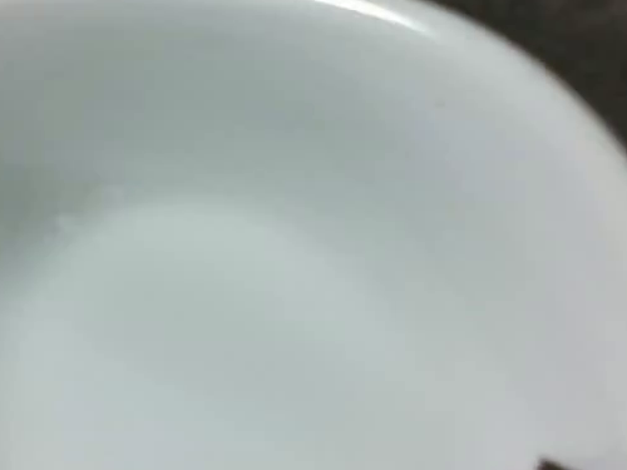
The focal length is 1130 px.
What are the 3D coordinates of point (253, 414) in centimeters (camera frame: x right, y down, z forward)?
(-0.9, 2.8, 17.6)

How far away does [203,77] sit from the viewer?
0.147 metres

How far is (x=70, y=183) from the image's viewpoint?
0.537 feet

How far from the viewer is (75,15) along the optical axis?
0.139 m

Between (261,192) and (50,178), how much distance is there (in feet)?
0.101

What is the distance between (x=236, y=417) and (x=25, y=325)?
3.6 centimetres

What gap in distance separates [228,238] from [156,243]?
0.011 metres

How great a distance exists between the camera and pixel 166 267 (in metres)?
0.170

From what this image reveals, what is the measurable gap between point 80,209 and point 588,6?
0.250 feet

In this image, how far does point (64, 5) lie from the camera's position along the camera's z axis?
13.9cm

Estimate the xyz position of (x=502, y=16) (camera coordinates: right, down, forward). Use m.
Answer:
(0.025, -0.030, 0.160)

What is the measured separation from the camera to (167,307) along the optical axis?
0.563 ft

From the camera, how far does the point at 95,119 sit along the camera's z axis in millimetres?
154

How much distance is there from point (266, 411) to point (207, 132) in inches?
1.84

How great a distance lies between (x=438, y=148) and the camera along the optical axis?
0.519 feet

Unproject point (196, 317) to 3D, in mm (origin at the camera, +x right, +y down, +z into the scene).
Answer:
(-18, 13, 172)

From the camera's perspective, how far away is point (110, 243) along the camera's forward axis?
0.169 meters

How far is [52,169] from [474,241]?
0.061m
